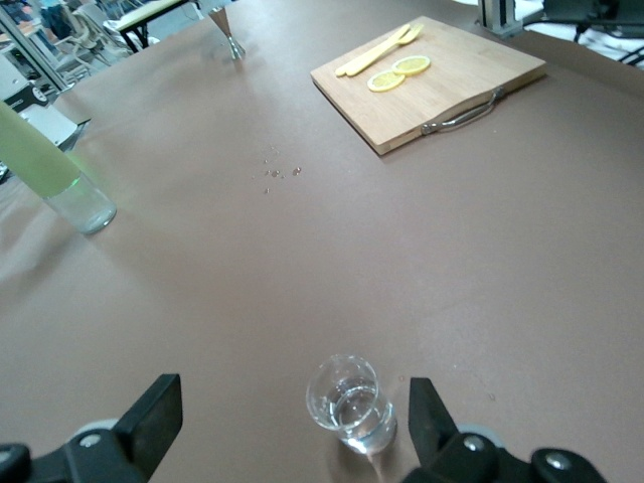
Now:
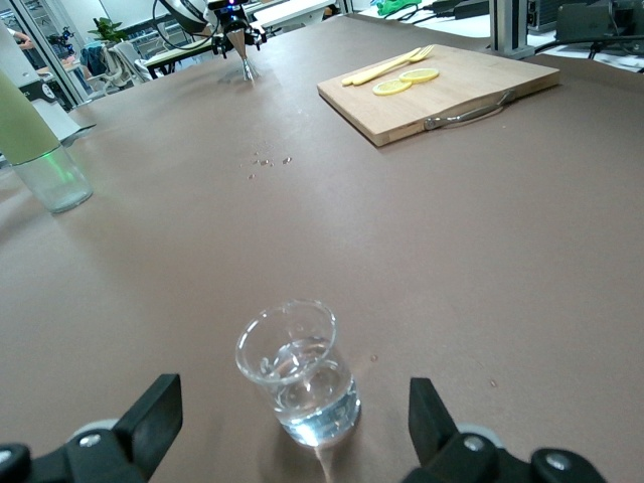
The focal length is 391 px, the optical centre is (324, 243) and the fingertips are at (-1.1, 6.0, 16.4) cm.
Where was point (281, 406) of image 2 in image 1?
[336, 424]
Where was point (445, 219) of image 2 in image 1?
[447, 240]
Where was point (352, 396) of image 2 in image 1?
[390, 417]
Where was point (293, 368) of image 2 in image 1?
[341, 395]
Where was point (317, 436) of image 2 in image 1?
[366, 444]
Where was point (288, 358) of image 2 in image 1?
[339, 392]
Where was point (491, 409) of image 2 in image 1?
[493, 419]
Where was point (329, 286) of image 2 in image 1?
[356, 312]
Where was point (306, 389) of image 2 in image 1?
[353, 411]
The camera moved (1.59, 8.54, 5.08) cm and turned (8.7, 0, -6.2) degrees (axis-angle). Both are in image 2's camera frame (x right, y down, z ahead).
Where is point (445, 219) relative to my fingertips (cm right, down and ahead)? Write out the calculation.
Match in image 1: (447, 240)
Lens distortion: small
Without the rotation = (447, 240) rotated by (-8.7, 0, 6.2) degrees = (445, 313)
Shift in y = 313 - 219 = 94 px
Pixels from centre = 313 - 243 = 70 px
Depth = (focal length × move down - pixels from centre × move ahead) / shift = (391 × 8.54 - 70 × 5.08) / 94 = (3339.14 - 355.6) / 94 = 2983.54 / 94 = 31.7 cm
Right of the camera = (x - centre x) × depth / focal length = (445 - 324) × 31.7 / 391 = 9.8 cm
Down from the camera = (y - centre y) × depth / focal length = (219 - 243) × 31.7 / 391 = -1.9 cm
From the fingertips = (right, down, depth) - fingertips = (9.8, -1.9, 31.7) - (-1.1, 6.0, 16.4) = (10.9, -7.9, 15.3) cm
Would closing now pinch that exact spot? no
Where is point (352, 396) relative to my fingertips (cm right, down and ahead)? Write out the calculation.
Match in image 1: (390, 417)
Lens distortion: small
Without the rotation = (390, 417) rotated by (-8.7, 0, 6.2) degrees = (371, 501)
Shift in y = 501 - 396 = 105 px
Pixels from centre = 501 - 243 = 258 px
Depth = (focal length × move down - pixels from centre × move ahead) / shift = (391 × 8.54 - 258 × 5.08) / 105 = (3339.14 - 1310.64) / 105 = 2028.5 / 105 = 19.3 cm
Right of the camera = (x - centre x) × depth / focal length = (352 - 324) × 19.3 / 391 = 1.4 cm
Down from the camera = (y - centre y) × depth / focal length = (396 - 243) × 19.3 / 391 = 7.6 cm
From the fingertips = (right, down, depth) - fingertips = (1.4, 7.6, 19.3) - (-1.1, 6.0, 16.4) = (2.5, 1.6, 2.9) cm
Would closing now pinch that exact spot? no
